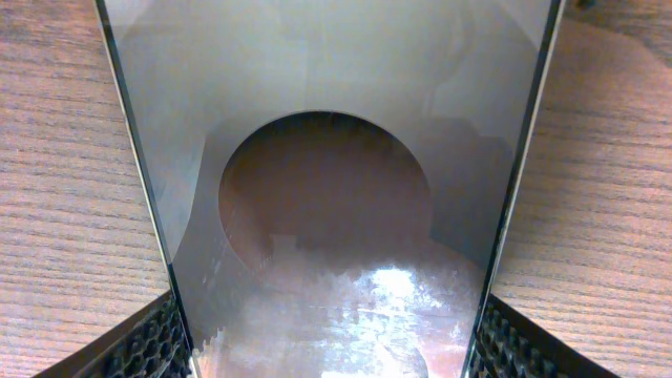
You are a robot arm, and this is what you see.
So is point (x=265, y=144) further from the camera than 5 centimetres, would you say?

yes

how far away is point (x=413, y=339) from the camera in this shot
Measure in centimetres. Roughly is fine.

9 centimetres

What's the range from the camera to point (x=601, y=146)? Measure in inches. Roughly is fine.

3 inches

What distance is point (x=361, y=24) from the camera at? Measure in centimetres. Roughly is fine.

6 centimetres

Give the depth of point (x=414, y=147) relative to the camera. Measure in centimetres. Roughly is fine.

7 centimetres

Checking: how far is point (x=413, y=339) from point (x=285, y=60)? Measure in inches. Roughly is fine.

3 inches

